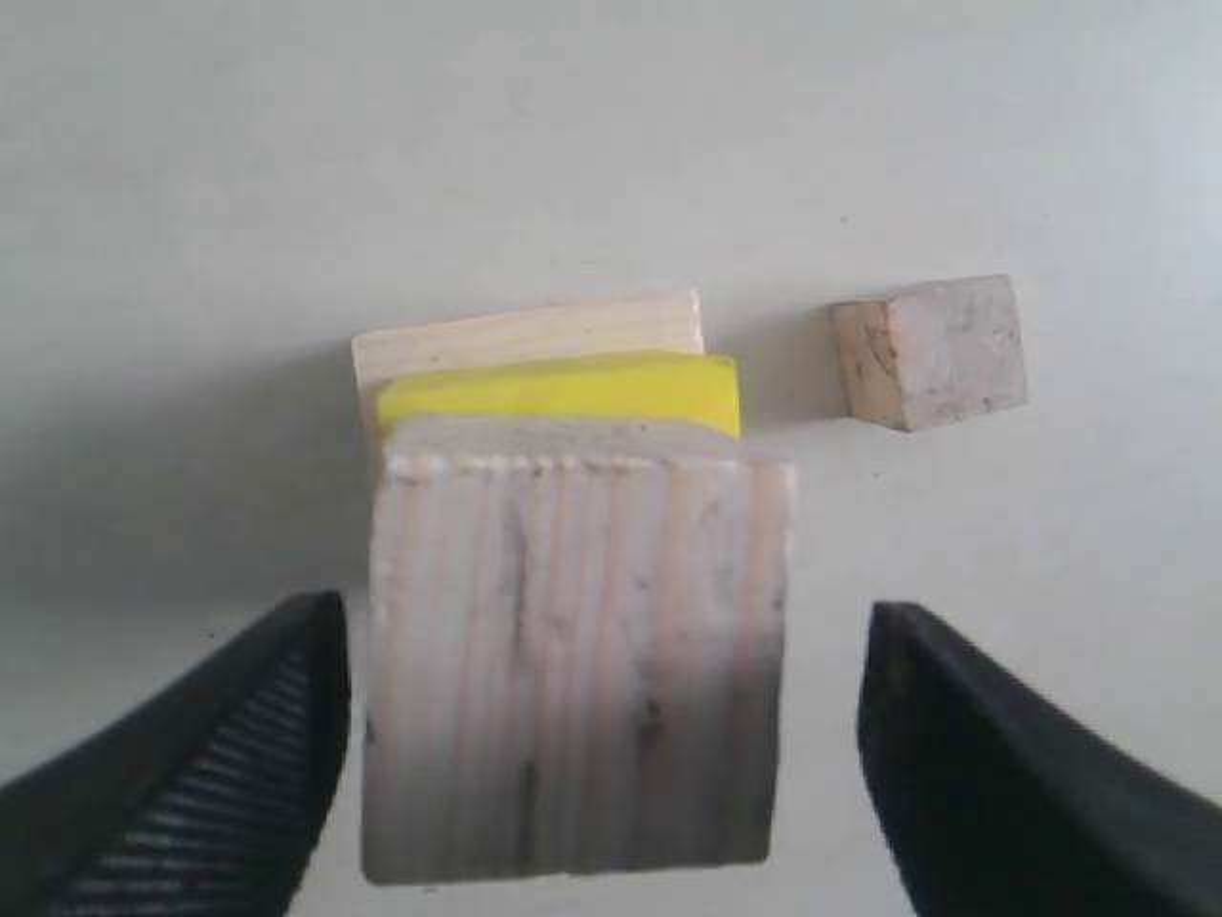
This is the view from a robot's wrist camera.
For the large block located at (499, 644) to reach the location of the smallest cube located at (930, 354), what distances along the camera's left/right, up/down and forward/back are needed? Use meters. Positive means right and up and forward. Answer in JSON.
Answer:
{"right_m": 0.104, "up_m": 0.043, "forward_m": 0.164}
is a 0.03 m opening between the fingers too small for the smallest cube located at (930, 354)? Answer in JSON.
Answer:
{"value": true}
